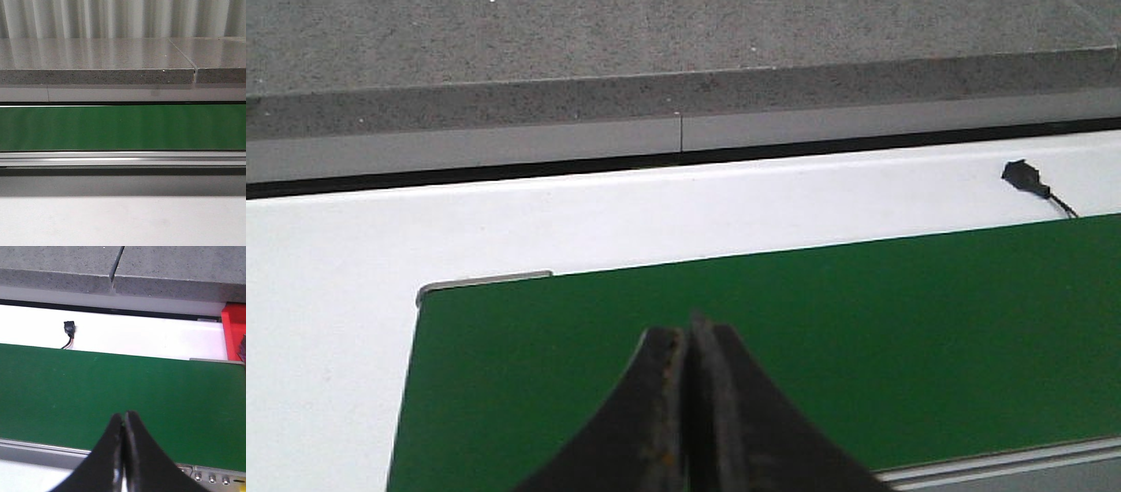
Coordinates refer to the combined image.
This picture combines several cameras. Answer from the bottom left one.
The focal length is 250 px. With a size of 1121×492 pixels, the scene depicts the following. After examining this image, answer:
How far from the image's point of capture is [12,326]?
53.3 centimetres

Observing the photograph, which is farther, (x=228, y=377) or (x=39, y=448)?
(x=228, y=377)

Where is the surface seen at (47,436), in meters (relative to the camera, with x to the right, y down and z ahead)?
(-0.089, 0.079, 0.298)

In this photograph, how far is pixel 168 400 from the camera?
0.324 m

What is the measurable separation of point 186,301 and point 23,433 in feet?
1.219

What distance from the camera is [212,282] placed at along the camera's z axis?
17.41 inches

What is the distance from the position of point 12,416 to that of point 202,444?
9.02 inches

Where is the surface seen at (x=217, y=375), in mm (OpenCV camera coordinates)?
(128, 9, 346)

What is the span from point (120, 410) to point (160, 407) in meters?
0.050

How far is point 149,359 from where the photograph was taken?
1.203ft

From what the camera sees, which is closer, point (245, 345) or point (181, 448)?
point (181, 448)

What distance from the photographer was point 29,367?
14.40 inches

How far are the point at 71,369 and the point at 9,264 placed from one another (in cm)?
29.5

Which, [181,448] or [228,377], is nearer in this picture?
[181,448]

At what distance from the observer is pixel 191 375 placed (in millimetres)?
347

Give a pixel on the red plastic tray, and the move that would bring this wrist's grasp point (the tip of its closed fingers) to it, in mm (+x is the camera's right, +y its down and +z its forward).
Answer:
[234, 328], offset (218, -109, 382)

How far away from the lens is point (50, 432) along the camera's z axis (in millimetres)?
301

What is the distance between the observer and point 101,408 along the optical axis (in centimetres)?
32.0
